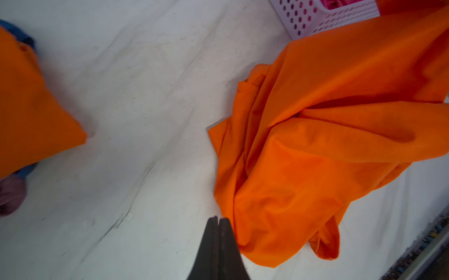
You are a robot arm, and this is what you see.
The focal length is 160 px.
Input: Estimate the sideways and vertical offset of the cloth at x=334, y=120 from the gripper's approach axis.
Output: It's 0.110 metres to the right and 0.033 metres up.
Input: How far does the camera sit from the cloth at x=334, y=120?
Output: Depth: 0.152 metres.
